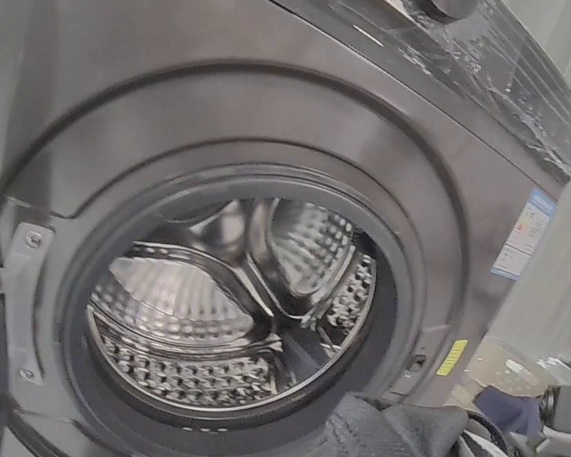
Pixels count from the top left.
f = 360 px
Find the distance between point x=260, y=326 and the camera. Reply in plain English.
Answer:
Around 65.6cm.
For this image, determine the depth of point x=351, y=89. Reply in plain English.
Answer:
Estimated at 24.0cm.
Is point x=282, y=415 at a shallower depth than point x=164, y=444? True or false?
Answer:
false
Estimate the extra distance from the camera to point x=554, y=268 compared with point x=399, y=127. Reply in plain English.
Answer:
That's about 104.1cm.
